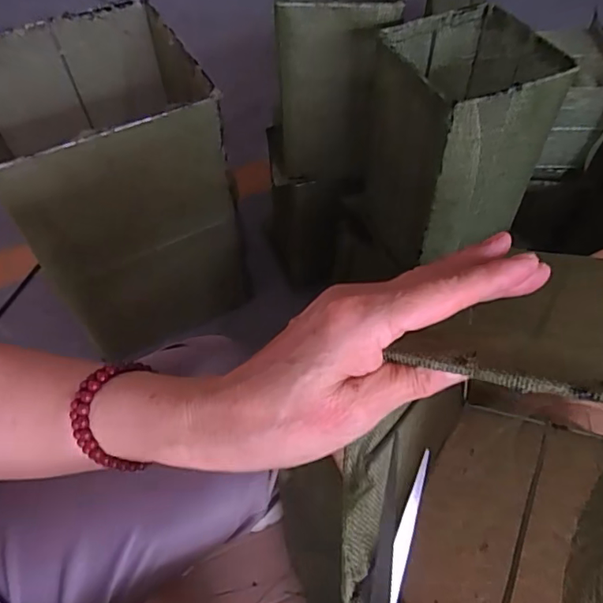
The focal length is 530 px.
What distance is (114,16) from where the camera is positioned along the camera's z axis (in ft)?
2.448

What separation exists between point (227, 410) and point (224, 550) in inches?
22.24

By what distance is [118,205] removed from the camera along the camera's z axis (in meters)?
0.688

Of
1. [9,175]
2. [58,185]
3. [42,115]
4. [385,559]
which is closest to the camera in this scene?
[385,559]

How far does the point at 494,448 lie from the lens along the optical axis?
17.55 inches

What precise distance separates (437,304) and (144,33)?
74.1 cm

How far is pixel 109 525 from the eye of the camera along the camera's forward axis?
0.333 metres

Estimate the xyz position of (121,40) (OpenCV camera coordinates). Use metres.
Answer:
(-0.270, -0.391, 0.783)

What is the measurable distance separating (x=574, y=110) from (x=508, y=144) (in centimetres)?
24.3

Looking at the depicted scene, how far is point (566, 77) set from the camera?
48.9 cm

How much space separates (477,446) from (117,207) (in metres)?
0.516

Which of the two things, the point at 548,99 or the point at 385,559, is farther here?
the point at 548,99

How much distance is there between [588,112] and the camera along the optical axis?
69.3cm

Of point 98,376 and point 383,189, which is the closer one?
point 98,376

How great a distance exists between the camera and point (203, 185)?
71.6 centimetres

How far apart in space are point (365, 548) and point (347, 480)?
49 mm

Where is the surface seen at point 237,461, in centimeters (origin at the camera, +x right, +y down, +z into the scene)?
(-2.7, 6.6, 22.4)

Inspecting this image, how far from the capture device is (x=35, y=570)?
0.343 metres

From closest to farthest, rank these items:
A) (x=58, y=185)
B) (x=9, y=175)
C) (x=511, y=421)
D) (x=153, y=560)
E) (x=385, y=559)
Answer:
1. (x=385, y=559)
2. (x=153, y=560)
3. (x=511, y=421)
4. (x=9, y=175)
5. (x=58, y=185)

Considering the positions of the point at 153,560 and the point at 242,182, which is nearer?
the point at 153,560

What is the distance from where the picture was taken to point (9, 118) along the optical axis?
2.513 ft

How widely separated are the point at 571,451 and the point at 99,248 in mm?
599

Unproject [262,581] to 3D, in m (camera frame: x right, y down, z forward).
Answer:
(-0.050, 0.354, 0.685)
